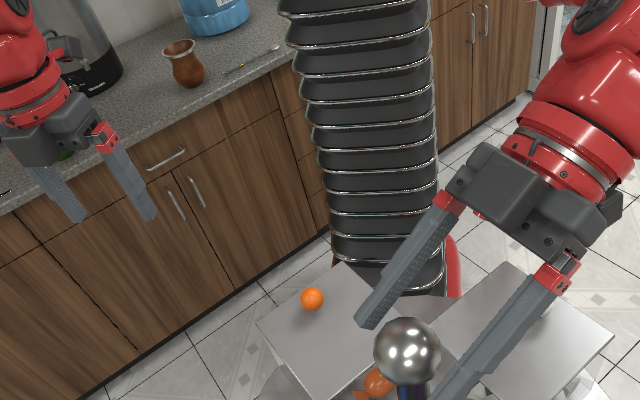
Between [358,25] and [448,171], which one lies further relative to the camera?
[448,171]

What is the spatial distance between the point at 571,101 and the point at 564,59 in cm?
4.6

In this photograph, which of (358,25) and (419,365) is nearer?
(419,365)

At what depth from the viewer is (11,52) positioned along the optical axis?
390mm

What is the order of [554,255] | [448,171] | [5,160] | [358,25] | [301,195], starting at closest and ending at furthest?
[554,255] < [358,25] < [5,160] < [301,195] < [448,171]

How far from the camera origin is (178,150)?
1.476m

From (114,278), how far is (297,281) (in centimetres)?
72.2

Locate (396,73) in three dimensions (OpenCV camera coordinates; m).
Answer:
(0.174, -0.288, 1.136)

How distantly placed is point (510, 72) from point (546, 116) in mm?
2208

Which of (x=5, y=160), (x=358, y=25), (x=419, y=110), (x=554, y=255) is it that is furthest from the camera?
(x=5, y=160)

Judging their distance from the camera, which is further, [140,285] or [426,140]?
[140,285]

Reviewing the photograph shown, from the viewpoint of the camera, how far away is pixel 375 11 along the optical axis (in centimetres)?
103.3

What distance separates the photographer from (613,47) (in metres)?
0.264

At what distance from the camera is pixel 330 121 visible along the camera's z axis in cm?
125.3

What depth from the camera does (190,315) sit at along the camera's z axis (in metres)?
1.842

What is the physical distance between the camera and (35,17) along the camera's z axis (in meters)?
1.363

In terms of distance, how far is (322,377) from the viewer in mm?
440

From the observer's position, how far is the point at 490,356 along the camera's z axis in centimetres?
28.2

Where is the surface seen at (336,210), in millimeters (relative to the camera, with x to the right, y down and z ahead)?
(48, 31, 1452)

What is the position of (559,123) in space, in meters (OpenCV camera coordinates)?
(0.131, -0.042, 0.272)

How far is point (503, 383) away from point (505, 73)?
2.114 m

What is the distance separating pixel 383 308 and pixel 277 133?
1.362m

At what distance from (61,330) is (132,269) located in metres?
0.277
